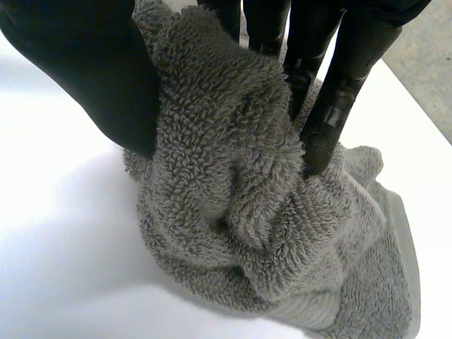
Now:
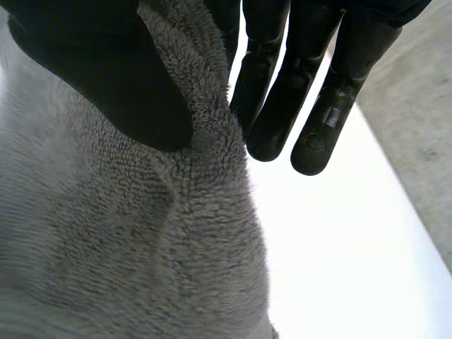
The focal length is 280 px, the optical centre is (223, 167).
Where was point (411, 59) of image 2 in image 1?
out of view
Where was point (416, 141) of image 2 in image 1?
out of view
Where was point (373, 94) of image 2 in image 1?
out of view
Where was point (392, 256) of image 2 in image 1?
out of view
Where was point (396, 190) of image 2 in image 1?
out of view
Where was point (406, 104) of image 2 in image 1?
out of view
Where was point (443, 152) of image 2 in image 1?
out of view
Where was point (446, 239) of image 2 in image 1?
out of view
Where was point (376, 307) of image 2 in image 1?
out of view
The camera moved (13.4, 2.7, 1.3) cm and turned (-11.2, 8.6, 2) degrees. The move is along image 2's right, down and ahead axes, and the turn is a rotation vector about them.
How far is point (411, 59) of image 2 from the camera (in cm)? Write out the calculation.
Match in image 1: out of view, so can't triangulate
Depth ≈ 54.8 cm
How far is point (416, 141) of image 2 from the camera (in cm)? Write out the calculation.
Match in image 1: out of view, so can't triangulate
Depth ≈ 55.6 cm
